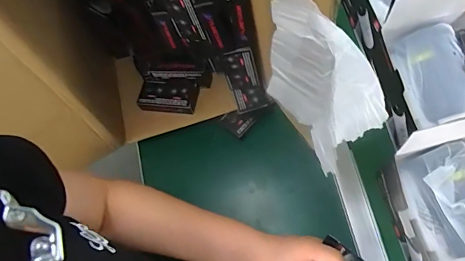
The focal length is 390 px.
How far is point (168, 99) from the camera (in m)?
0.72
